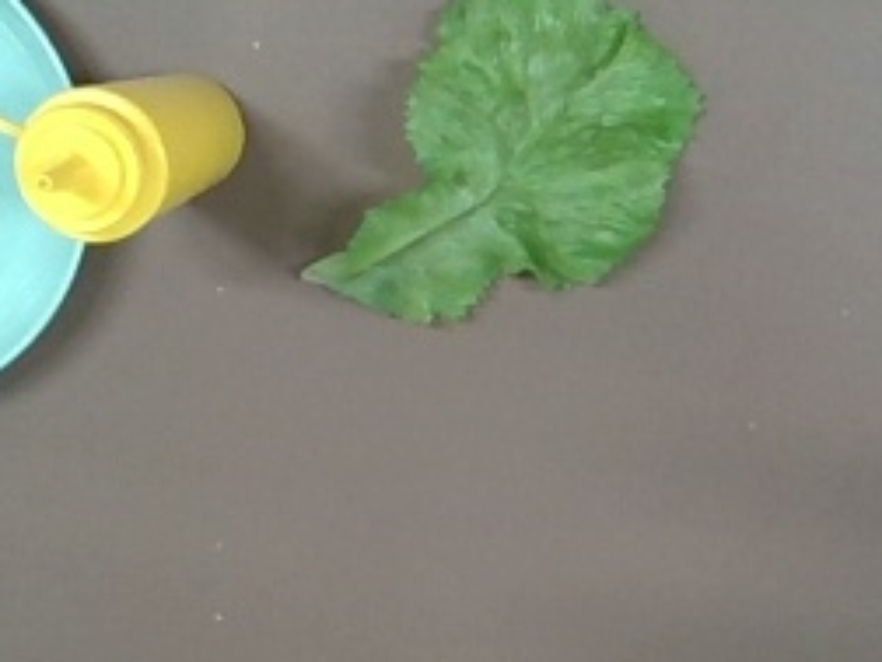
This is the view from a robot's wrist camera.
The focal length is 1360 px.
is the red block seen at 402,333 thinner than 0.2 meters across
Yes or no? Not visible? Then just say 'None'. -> None
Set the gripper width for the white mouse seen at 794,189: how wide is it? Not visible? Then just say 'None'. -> None
